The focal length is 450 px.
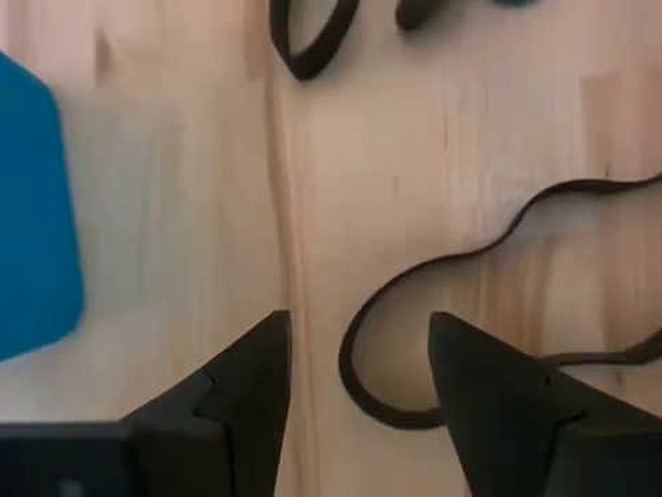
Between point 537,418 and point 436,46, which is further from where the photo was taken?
point 436,46

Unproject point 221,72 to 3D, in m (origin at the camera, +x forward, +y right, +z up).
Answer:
(0.165, -0.041, 0.065)

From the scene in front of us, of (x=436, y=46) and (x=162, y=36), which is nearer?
(x=436, y=46)

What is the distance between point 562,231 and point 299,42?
0.109 metres

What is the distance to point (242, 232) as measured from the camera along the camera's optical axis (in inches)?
6.33

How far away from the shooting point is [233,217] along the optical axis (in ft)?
0.531

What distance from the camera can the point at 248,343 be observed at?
0.085 metres

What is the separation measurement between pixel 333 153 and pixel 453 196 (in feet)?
0.141

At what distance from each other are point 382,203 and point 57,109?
0.138 meters

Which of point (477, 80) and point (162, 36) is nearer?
point (477, 80)

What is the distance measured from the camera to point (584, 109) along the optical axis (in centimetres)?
14.0

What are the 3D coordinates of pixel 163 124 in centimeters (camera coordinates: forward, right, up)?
(16.9, -6.4, 4.7)

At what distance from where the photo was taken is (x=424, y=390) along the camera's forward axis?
0.478ft

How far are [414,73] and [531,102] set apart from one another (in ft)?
0.127

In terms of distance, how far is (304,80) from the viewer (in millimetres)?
158

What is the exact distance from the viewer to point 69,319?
0.165 metres

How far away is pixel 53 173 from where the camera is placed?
16.8 centimetres
